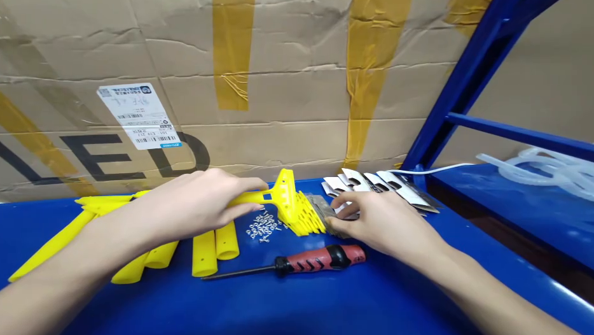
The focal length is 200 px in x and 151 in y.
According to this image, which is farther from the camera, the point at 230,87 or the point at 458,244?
the point at 458,244

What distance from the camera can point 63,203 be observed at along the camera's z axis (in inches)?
12.33

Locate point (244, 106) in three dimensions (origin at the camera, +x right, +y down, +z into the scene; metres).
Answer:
(-0.081, -0.122, 0.293)

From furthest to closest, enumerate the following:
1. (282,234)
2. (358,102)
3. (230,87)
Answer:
(358,102)
(282,234)
(230,87)

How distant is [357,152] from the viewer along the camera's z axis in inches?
16.69

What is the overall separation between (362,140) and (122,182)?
1.581 feet

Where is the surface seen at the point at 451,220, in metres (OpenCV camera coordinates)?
(0.242, 0.110, 0.361)

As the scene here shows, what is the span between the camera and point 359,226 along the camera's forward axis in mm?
249

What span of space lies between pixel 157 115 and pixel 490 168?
2.319 feet

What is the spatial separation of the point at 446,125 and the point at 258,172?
357mm

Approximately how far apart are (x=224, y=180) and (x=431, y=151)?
1.411ft

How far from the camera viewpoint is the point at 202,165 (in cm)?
35.8

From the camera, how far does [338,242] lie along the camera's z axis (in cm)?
30.4

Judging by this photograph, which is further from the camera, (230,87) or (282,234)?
(282,234)

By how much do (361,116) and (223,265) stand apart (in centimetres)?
36.5

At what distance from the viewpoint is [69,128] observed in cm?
26.0

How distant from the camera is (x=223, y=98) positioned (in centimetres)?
27.5

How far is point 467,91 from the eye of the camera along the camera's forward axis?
1.168 feet

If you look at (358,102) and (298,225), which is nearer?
(298,225)

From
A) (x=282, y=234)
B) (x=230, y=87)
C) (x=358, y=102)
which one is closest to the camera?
(x=230, y=87)

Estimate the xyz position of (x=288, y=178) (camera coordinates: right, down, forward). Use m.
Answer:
(-0.014, 0.021, 0.292)

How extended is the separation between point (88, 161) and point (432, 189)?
0.684 metres

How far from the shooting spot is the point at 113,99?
0.798ft
